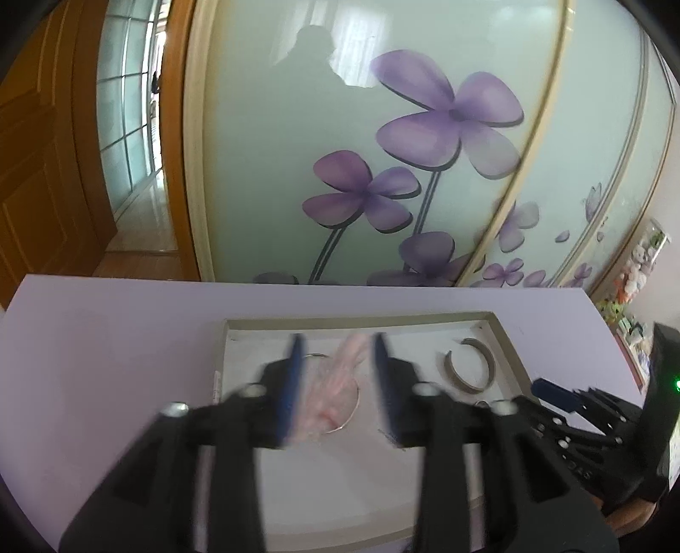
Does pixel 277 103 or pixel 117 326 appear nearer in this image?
pixel 117 326

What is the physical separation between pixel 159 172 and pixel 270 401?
294.1 centimetres

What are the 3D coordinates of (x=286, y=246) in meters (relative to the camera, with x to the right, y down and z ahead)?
(-0.135, -0.079, 0.656)

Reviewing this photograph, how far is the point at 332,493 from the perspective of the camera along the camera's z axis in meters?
0.142

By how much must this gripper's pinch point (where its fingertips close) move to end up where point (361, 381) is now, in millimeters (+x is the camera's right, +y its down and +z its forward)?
(20, 56, 85)

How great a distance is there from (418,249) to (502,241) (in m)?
0.382

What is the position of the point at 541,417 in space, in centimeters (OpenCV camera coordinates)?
(15.2, 10.5, 12.9)

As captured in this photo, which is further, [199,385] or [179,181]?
[179,181]

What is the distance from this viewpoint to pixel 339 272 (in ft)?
2.468

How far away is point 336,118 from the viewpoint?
449mm

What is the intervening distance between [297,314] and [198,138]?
1.374ft

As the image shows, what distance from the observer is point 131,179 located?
1529 mm

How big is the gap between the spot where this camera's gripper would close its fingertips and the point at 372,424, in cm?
10.8

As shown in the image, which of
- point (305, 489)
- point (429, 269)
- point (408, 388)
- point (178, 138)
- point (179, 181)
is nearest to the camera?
point (408, 388)

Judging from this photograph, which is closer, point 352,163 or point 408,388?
point 408,388

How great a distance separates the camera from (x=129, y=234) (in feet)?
4.492

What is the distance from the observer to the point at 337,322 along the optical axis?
0.239 meters

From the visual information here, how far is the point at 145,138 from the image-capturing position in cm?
162.0

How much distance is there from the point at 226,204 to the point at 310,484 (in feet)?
1.835

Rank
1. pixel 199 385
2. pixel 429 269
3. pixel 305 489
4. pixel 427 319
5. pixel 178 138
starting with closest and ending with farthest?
pixel 305 489 < pixel 199 385 < pixel 427 319 < pixel 178 138 < pixel 429 269

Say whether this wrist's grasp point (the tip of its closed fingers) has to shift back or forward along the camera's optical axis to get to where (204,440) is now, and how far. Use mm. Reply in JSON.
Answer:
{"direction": "back", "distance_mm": 72}

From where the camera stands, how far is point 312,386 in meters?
0.201

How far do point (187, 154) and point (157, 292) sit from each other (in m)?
0.339

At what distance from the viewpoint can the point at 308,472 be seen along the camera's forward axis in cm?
15.1

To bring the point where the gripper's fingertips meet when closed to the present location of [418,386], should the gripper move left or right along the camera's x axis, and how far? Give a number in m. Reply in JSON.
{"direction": "right", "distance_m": 0.026}

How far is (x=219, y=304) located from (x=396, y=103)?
0.489 metres

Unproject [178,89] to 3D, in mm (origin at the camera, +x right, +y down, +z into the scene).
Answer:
(-294, -346, 315)
